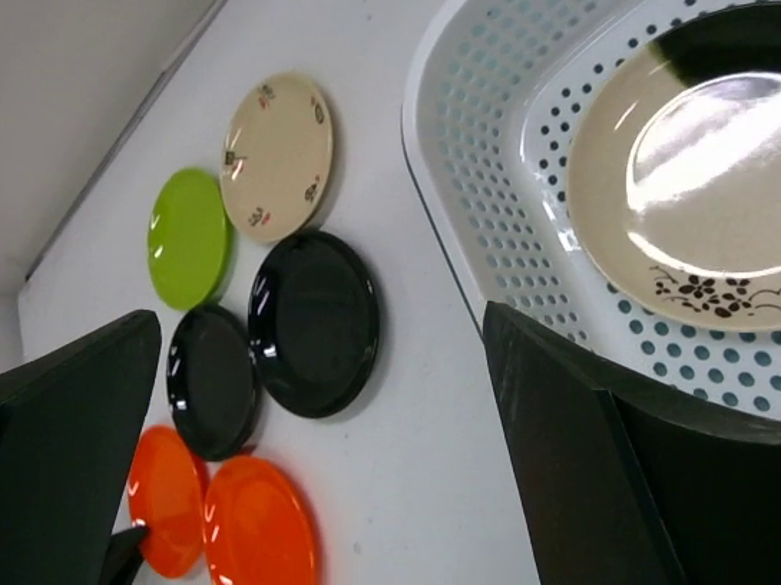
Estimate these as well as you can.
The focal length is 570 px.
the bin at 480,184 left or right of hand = right
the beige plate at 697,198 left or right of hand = right
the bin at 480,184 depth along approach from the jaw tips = 0.150m
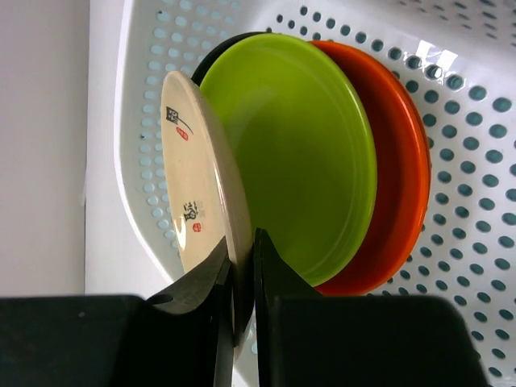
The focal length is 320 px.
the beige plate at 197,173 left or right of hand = left
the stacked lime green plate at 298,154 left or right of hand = right
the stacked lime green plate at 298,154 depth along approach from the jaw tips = 0.050m
